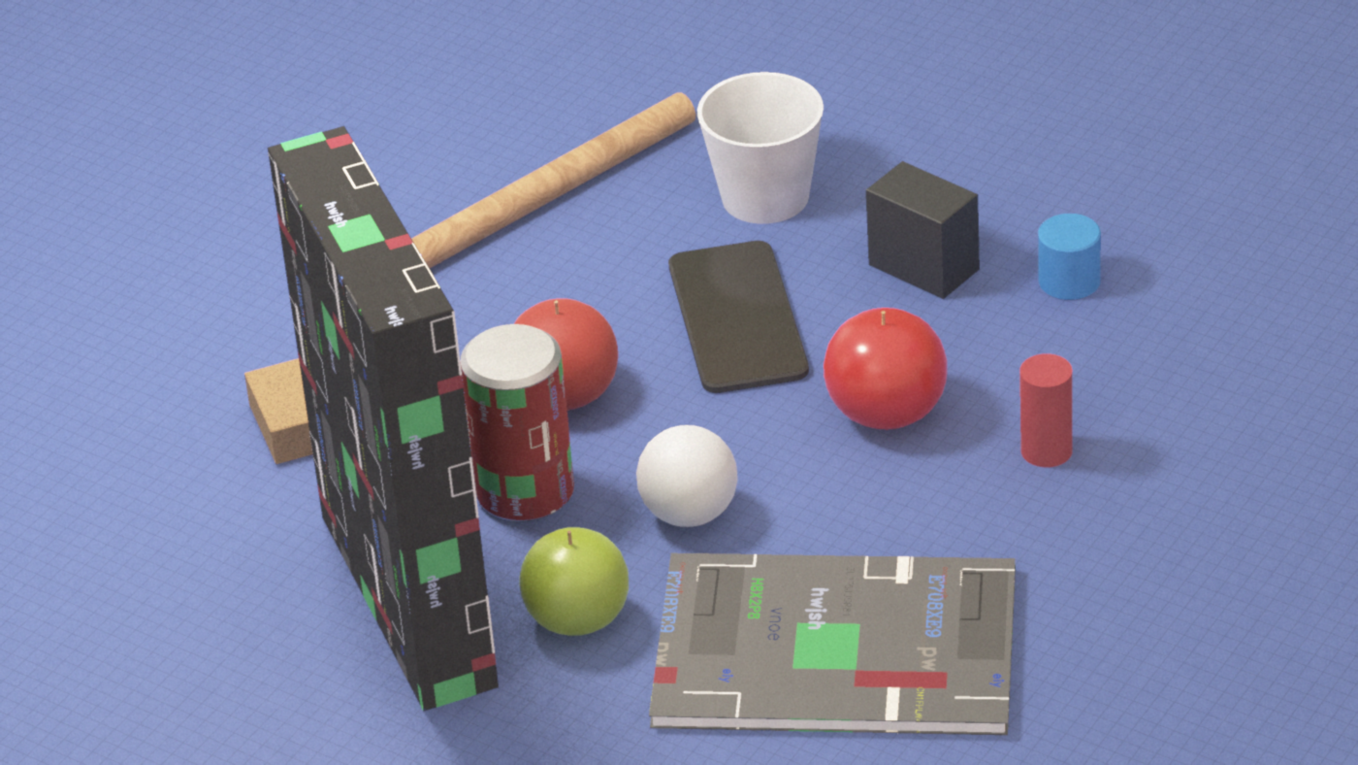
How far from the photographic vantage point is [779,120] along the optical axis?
3166 millimetres

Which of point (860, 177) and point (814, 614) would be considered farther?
point (860, 177)

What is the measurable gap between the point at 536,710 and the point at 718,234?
49.8cm

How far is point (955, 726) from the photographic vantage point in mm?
2728

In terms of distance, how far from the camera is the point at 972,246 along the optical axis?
3.067m

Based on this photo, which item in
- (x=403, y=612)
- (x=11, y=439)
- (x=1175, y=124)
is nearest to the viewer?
(x=403, y=612)

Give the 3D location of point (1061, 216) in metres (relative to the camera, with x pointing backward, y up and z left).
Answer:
(-3.058, 0.116, -0.268)

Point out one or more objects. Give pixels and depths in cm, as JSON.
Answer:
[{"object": "box", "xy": [922, 229], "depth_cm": 303.8}, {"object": "book", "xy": [835, 644], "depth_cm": 278.4}]

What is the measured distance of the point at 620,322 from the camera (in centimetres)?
306.7

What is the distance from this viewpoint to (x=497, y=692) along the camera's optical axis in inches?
109.62

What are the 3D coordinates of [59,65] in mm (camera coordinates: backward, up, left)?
(-3352, 243, 475)

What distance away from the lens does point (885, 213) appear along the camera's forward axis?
305.6cm

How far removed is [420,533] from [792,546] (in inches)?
11.87

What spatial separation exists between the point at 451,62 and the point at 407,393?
2.463 ft

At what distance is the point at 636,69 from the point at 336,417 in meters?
0.620

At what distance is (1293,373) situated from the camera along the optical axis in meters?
2.981

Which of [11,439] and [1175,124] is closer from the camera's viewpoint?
[11,439]

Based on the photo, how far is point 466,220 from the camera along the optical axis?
3.129 m
